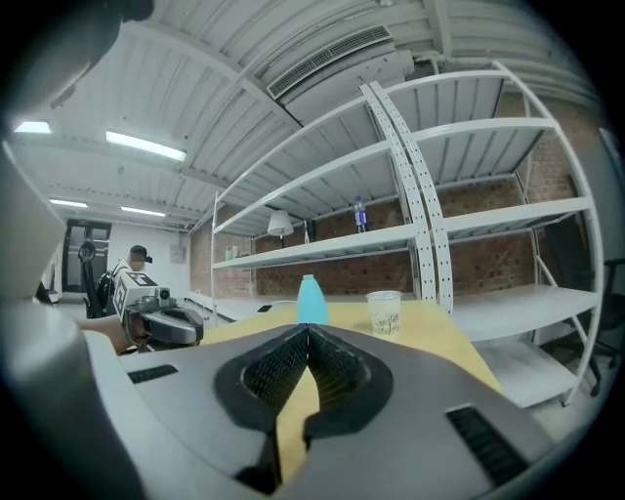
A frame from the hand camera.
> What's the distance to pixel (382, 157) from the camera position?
26 inches
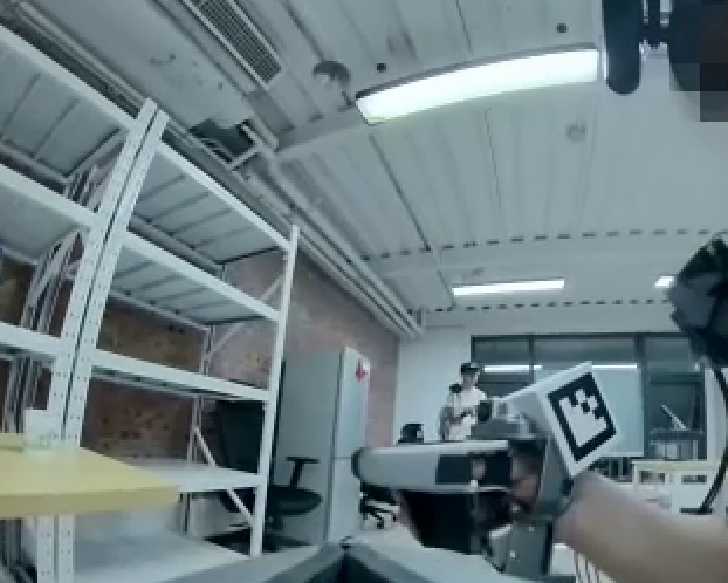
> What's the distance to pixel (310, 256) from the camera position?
134 inches
